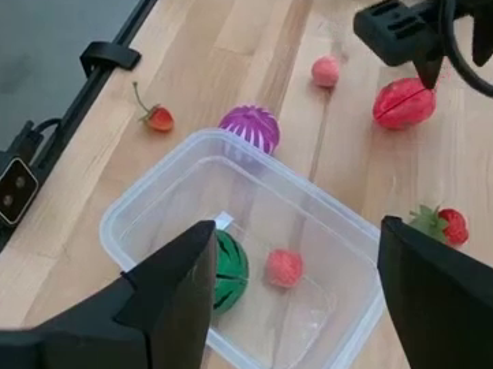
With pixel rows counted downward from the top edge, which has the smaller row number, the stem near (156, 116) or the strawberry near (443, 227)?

The stem

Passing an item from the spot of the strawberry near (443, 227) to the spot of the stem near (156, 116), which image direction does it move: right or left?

Left

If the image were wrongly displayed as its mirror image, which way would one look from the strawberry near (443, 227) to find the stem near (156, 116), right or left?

Right

